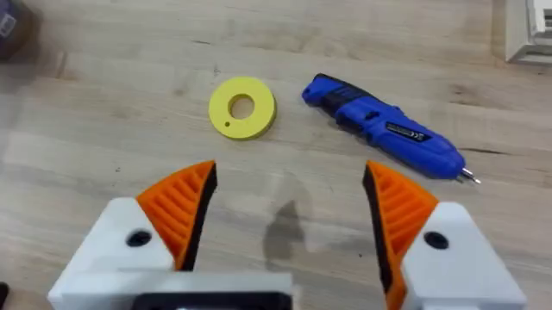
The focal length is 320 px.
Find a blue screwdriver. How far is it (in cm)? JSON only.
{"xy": [373, 119], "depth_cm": 37.5}
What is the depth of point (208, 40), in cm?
47.6
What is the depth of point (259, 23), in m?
0.47
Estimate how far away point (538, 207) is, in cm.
36.8
